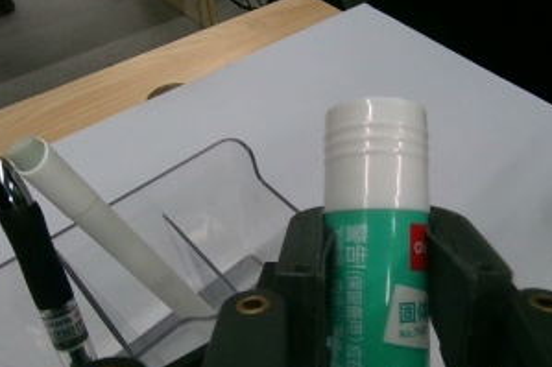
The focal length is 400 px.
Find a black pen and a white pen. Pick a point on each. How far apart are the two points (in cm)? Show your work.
Black pen: pixel (39, 264), depth ~ 13.8 cm
White pen: pixel (98, 218), depth ~ 14.5 cm
Offset in the image plane ~ 2.3 cm
Depth offset = 14.5 - 13.8 = 0.7 cm
Distance = sqrt(offset in the image plane**2 + depth offset**2) = sqrt(2.3**2 + 0.7**2) = 2.4 cm
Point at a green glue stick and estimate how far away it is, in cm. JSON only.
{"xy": [375, 264], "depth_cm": 7.5}
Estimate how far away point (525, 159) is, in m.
0.336
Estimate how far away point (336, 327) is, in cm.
7.9
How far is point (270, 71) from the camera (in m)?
0.384
